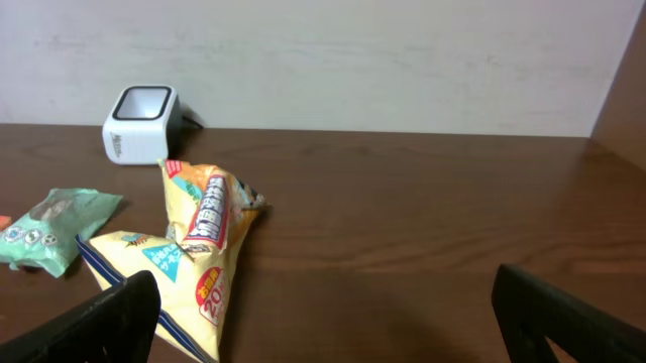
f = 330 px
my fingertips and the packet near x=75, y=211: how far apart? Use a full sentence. The packet near x=75, y=211 sits 342 millimeters from the gripper's fingertips.
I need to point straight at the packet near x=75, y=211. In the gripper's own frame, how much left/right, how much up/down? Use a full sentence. In the end effector's frame, pointing the fingers straight at the packet near x=75, y=211 calls for a shift of 250 millimeters left and 95 millimeters down.
